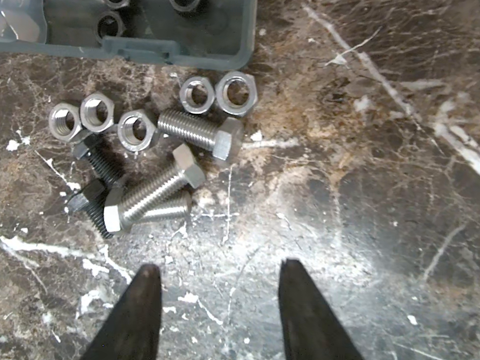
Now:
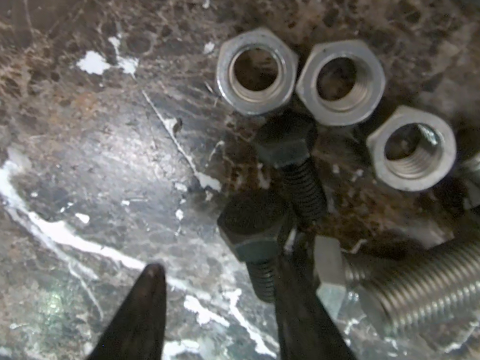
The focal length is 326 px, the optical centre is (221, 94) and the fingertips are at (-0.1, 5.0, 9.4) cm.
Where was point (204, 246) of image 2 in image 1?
[82, 224]
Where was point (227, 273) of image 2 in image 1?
[97, 236]
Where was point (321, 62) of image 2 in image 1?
[86, 107]
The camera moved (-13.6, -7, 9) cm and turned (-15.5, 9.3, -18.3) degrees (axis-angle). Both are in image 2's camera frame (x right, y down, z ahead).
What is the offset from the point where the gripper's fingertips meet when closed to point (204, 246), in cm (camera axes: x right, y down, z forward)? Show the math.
Same point in image 1: (82, 224)
Lens distortion: small
With the camera's turn undone = (82, 224) rotated by (15.5, -9.3, 18.3) degrees = (2, 79)
Shift in x = 2 - 204 = -202 px
Pixels from centre = 2 - 221 = -219 px
Depth = (focal length · move right - pixels from centre · move ahead) / shift = (326 · (-13.6) - (-219) · 9) / (-202) = (-4433.6 - (-1971)) / (-202) = -2462.6 / (-202) = 12.2 cm
Right of the camera ≈ -0.7 cm
Down from the camera ≈ 5.3 cm
Offset = (right, down, depth) - fingertips = (-0.7, 5.3, 12.2) - (-0.1, 5.0, 9.4) = (-0.6, 0.3, 2.8) cm
Is that point where the fingertips would close? no
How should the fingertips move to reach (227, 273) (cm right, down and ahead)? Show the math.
Same point in image 1: (97, 236)
Lens distortion: small
With the camera's turn undone = (97, 236) rotated by (15.5, -9.3, 18.3) degrees = (16, 95)
Shift in x = 16 - 227 = -211 px
Pixels from centre = 16 - 221 = -205 px
Depth = (focal length · move right - pixels from centre · move ahead) / shift = (326 · (-13.6) - (-205) · 9) / (-211) = (-4433.6 - (-1845)) / (-211) = -2588.6 / (-211) = 12.3 cm
Right of the camera ≈ 0.2 cm
Down from the camera ≈ 6.3 cm
Offset = (right, down, depth) - fingertips = (0.2, 6.3, 12.3) - (-0.1, 5.0, 9.4) = (0.3, 1.3, 2.9) cm
Is that point where the fingertips would close? no
